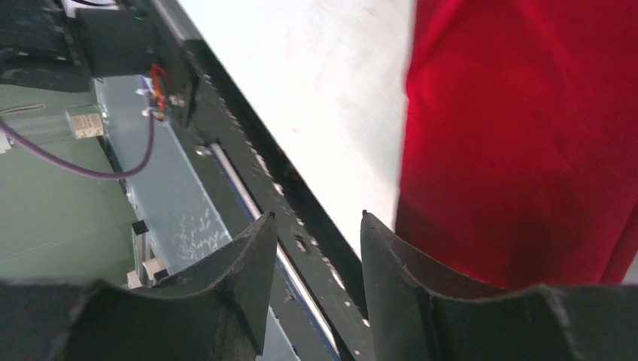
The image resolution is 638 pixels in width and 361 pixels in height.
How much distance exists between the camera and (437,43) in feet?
0.418

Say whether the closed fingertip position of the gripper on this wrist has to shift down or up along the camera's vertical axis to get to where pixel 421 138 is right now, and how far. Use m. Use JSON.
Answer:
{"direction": "up", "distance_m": 0.036}

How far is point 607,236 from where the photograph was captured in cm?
10.3

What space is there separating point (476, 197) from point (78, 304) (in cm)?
13.4

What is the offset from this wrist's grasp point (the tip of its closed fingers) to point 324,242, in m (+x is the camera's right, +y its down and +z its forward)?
(0.004, 0.026, 0.074)

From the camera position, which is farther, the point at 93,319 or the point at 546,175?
the point at 546,175

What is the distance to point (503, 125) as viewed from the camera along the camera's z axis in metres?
0.118

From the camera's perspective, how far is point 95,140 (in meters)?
0.780

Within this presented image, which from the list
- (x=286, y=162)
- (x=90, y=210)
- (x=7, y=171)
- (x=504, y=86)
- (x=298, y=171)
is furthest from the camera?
(x=90, y=210)

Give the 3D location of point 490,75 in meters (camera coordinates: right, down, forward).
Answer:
(0.061, -0.038, 0.117)

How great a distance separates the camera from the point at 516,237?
12.5 centimetres

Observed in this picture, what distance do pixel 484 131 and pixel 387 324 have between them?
8.1cm

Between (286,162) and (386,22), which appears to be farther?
(286,162)

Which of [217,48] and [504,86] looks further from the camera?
[217,48]

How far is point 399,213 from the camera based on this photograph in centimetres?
16.4

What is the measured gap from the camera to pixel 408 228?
0.531ft

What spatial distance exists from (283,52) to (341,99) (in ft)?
0.182

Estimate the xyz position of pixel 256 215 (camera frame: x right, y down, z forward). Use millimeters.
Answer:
(-57, 30, 283)

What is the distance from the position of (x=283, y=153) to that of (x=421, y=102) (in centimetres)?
12.9

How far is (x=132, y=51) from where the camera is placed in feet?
1.038

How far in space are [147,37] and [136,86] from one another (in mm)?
172

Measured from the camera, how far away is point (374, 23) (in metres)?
0.146

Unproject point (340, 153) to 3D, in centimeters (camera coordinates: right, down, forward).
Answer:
(1.1, -1.5, 18.6)

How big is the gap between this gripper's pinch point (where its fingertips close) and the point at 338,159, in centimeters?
5.0

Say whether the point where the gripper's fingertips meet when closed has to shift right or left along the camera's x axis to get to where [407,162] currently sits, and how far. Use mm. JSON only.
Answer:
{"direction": "right", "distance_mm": 42}

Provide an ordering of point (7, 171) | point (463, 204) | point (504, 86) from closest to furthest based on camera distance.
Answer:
point (504, 86) → point (463, 204) → point (7, 171)

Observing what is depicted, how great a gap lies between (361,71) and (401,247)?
3.72 inches
